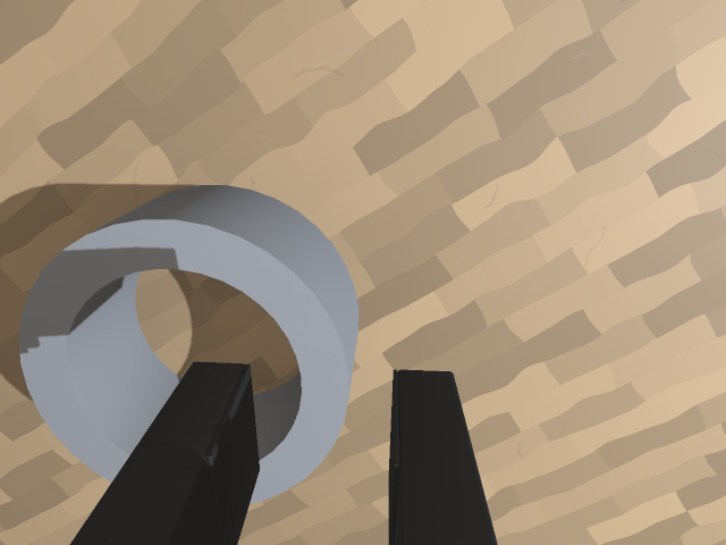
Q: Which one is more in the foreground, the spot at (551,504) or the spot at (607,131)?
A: spot at (607,131)
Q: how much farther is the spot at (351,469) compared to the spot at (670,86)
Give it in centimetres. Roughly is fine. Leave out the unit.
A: 6
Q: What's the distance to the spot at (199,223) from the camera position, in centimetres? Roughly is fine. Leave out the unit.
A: 15
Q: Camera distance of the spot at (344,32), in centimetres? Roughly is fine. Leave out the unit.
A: 17
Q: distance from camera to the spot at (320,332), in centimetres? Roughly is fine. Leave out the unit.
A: 16
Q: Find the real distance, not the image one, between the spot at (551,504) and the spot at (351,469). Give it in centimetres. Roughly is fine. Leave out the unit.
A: 9
